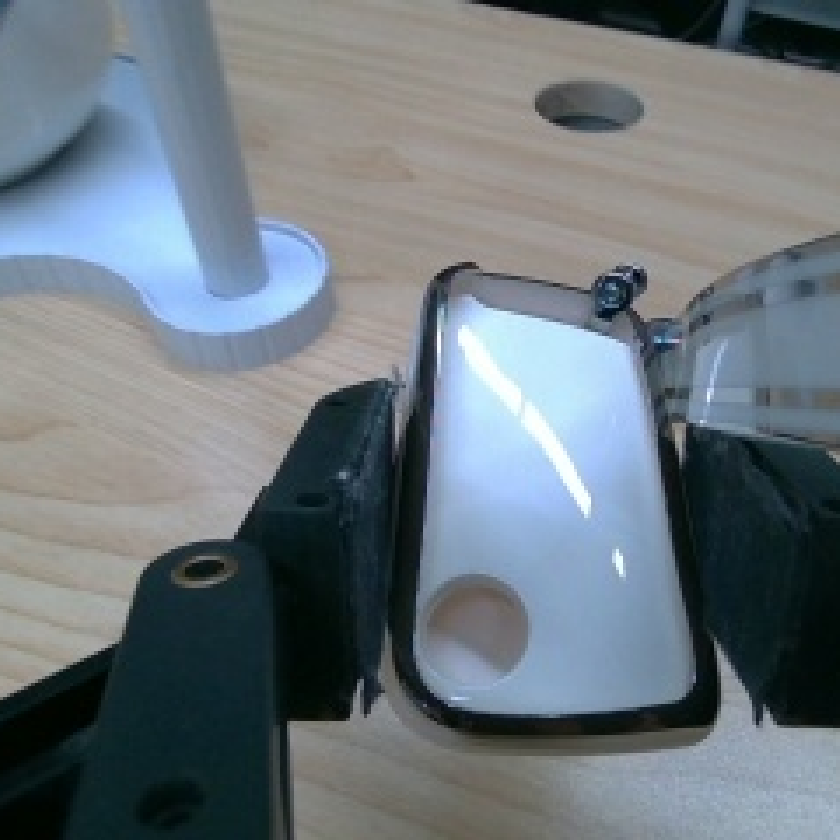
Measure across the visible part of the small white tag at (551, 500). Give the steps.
Real size ≈ 3.5 cm
Opposite edges: (400, 500), (677, 500)
Apparent size = 677 − 400 = 277 px
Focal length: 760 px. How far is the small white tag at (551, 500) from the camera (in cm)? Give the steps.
Distance = focal length × real size ÷ apparent size = 760 × 3.5 ÷ 277 = 9.6 cm
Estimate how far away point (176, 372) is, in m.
0.233
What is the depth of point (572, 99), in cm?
36.1
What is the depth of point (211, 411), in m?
0.222
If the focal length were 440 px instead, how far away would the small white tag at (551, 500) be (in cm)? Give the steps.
Distance = focal length × real size ÷ apparent size = 440 × 3.5 ÷ 277 = 5.6 cm
